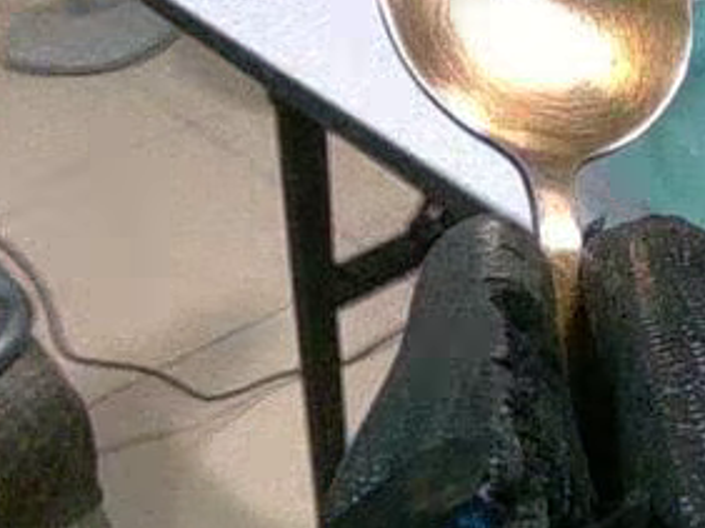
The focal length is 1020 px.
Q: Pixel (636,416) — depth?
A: That's 6.8 centimetres.
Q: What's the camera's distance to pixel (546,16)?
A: Maybe 12.8 centimetres.
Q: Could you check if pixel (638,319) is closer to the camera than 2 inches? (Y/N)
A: N
